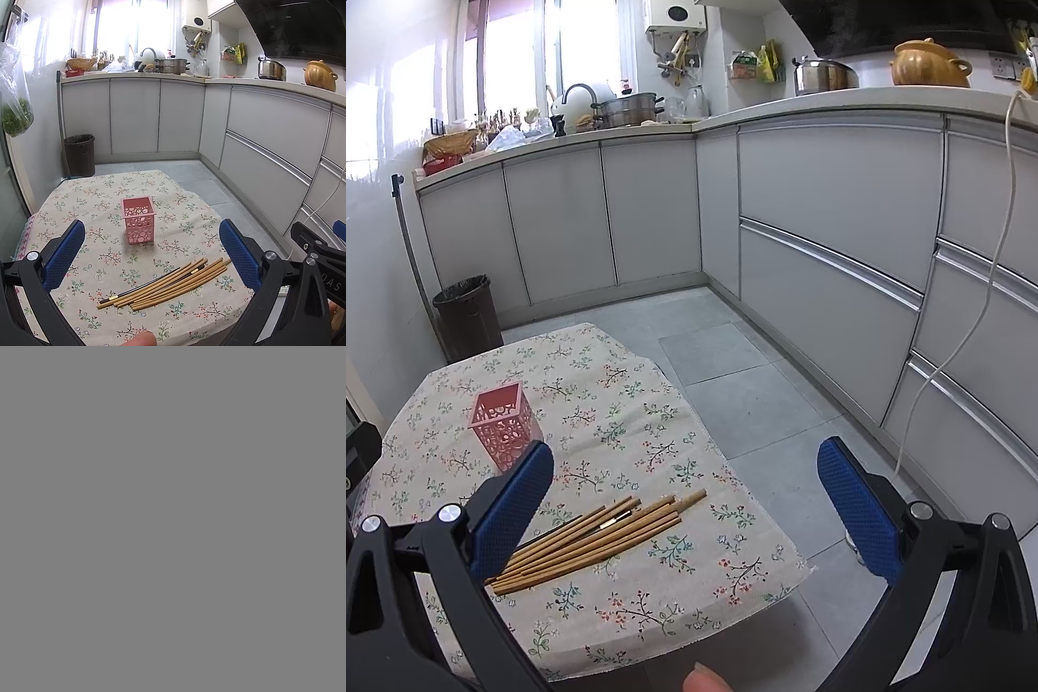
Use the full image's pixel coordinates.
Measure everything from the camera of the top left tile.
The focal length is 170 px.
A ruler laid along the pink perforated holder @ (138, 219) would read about 12.3 centimeters.
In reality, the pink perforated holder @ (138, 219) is 6.9 centimeters wide.
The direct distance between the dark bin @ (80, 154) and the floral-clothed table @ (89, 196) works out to 62.7 centimeters.
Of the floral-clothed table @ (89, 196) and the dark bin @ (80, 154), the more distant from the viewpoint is the dark bin.
